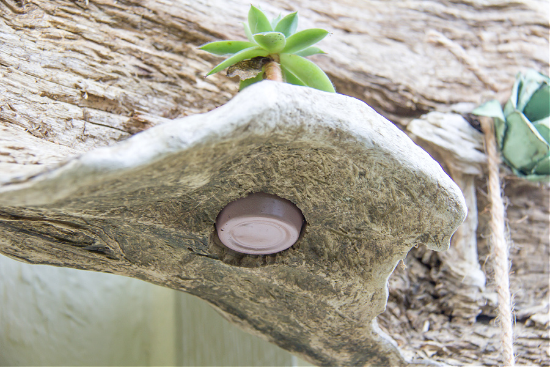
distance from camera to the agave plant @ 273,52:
0.28 m
